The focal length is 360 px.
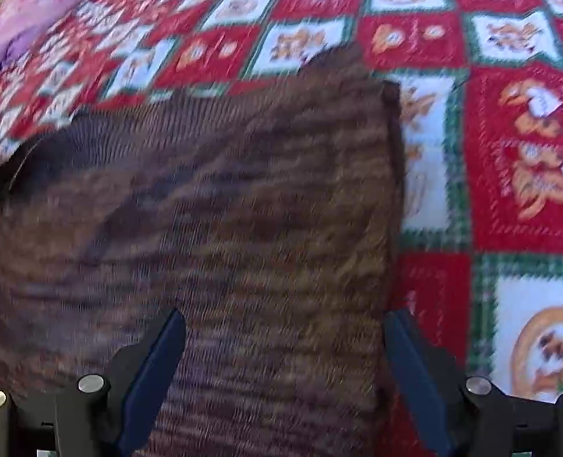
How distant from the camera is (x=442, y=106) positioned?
0.658 ft

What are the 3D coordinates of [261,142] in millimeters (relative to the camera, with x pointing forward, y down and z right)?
(200, -49, -11)

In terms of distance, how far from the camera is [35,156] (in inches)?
10.88

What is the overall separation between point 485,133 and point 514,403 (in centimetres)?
16.3

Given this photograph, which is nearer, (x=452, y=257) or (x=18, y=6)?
(x=452, y=257)

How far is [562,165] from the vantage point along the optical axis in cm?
15.2

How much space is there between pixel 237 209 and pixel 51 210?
179mm

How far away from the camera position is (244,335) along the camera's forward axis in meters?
0.154

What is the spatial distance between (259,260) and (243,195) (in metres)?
0.041

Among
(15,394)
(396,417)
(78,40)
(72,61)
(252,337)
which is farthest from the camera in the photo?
(78,40)

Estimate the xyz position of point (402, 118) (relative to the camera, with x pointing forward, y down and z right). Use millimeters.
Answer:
(208, -68, 76)

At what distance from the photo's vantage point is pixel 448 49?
23.0 cm

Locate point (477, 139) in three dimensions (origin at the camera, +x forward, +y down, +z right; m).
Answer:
(0.180, -0.051, 0.114)

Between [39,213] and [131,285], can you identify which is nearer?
[131,285]

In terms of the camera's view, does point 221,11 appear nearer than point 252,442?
No

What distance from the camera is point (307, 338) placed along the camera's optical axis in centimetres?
14.3

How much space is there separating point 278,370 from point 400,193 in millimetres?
101

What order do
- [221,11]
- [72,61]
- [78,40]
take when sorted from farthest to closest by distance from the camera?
1. [78,40]
2. [72,61]
3. [221,11]

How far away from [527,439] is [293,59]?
0.300 meters

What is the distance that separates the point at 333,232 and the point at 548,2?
13.43 inches

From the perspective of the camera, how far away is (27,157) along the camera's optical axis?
0.904ft

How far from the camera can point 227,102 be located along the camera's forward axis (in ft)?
0.765

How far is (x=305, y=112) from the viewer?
0.644 ft
